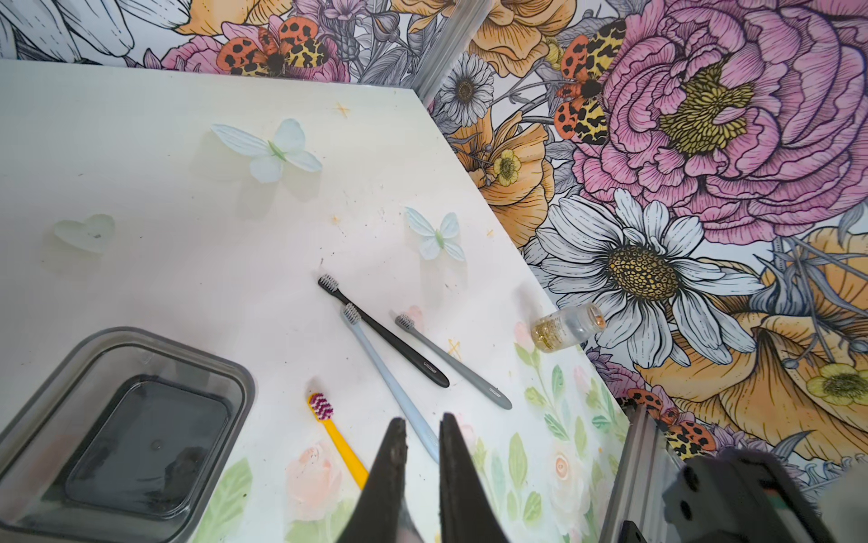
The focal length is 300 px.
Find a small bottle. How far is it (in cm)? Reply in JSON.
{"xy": [571, 325], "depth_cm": 43.5}
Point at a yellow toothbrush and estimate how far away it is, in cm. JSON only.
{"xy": [321, 408], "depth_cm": 26.3}
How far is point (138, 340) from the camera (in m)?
0.15
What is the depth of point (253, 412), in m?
0.25
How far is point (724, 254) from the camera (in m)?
0.43
